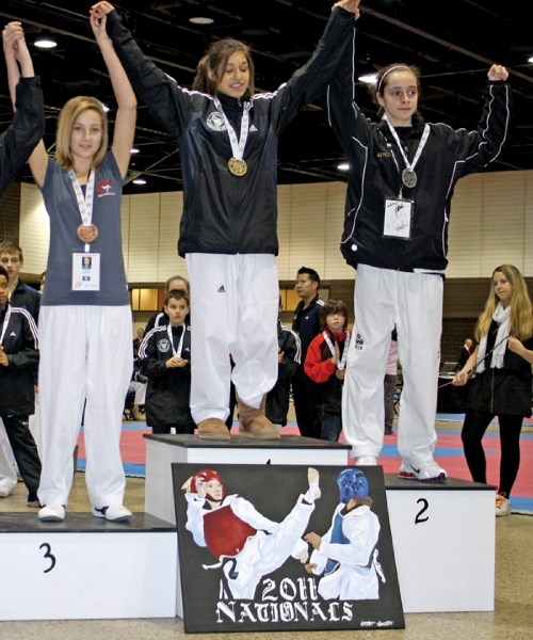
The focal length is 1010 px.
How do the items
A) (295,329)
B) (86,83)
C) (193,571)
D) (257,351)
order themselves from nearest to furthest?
1. (193,571)
2. (257,351)
3. (295,329)
4. (86,83)

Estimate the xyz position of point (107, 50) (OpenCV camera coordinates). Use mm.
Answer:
(-740, -1250, 4680)

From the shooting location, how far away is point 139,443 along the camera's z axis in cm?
1285

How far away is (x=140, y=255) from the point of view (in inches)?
1099

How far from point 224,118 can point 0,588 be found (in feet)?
7.77

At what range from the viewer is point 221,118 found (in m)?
4.86

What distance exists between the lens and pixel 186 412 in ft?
23.9

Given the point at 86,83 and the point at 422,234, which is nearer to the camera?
the point at 422,234

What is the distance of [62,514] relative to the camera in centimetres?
440

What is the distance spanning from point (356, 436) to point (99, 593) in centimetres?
151

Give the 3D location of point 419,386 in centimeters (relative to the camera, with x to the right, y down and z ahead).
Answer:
(76, 33, 504)

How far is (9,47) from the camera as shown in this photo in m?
4.39

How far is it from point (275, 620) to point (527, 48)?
1261cm

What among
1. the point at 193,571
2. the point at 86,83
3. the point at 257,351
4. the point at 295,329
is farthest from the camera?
the point at 86,83

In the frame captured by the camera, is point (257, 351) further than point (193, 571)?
Yes

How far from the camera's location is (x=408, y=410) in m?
5.10

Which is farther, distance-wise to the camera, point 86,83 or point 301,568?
point 86,83

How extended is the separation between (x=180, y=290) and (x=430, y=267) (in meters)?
2.73

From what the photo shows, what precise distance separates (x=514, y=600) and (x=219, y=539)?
1619 mm

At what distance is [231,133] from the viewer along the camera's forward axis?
191 inches

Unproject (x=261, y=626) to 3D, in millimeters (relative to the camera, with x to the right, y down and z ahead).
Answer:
(-20, 1249, 4105)

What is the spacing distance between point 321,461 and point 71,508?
3176 millimetres

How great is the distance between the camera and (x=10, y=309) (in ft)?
23.5
